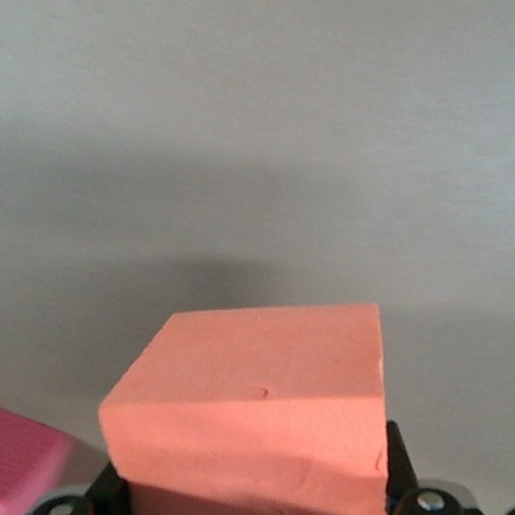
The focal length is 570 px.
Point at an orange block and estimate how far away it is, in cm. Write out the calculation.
Pixel: (245, 421)
Edges: (109, 452), (386, 445)
Span in the image = √((386 - 109)² + (452 - 445)²) = 277 px
True span ≈ 6.0 cm
Distance = focal length × true span / span in the image = 570 × 6.0 / 277 = 12.3 cm
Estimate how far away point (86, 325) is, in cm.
26.8
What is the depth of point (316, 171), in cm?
25.6
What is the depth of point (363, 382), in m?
0.122
